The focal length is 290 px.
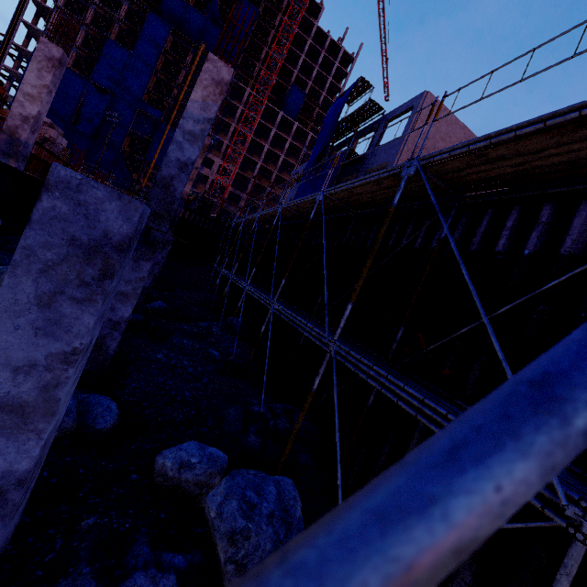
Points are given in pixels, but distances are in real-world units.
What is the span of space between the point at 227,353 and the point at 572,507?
10.1 meters

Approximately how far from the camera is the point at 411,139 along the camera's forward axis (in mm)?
18922

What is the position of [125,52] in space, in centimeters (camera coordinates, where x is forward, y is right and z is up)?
(5184, -2973, 4253)

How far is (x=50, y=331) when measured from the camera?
221 cm

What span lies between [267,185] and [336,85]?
31017 millimetres

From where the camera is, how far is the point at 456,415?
151 inches

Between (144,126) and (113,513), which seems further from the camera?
(144,126)

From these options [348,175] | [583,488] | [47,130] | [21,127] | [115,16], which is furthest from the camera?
[115,16]

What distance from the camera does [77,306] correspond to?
2.24 metres

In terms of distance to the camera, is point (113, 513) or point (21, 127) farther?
point (21, 127)

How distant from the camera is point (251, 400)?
798 cm

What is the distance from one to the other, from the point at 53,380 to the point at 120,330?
5.12 m

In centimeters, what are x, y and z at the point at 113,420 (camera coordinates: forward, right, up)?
(521, -320, -225)

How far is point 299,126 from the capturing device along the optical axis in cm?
6706

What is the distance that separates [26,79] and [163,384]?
1058cm

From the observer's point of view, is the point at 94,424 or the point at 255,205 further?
the point at 255,205

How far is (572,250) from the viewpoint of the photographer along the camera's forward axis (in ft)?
14.2

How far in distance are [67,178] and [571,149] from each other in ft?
19.5

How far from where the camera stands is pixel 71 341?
89.2 inches

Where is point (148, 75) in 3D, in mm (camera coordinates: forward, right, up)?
(53594, -26546, 39777)

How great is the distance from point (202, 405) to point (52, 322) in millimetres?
5521

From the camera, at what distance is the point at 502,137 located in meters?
4.15

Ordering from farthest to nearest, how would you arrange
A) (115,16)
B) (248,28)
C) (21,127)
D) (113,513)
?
(115,16)
(21,127)
(248,28)
(113,513)
